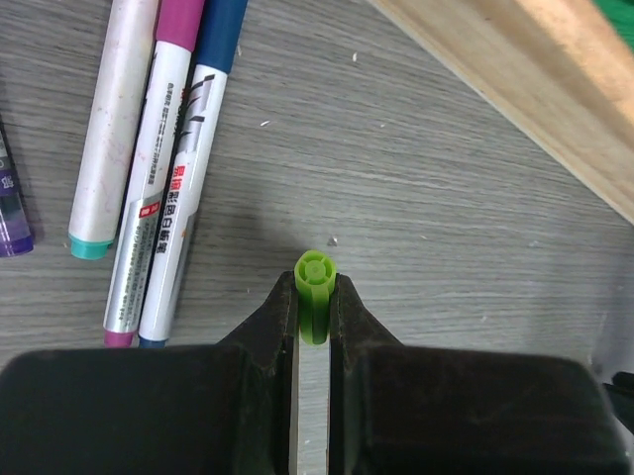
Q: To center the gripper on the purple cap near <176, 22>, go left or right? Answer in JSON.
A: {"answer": "left"}
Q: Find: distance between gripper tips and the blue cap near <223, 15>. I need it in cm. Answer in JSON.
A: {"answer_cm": 9.4}
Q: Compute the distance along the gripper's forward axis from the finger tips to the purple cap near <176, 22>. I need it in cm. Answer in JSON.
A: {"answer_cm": 3.6}
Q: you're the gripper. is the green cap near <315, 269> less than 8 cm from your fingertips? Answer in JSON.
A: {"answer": true}
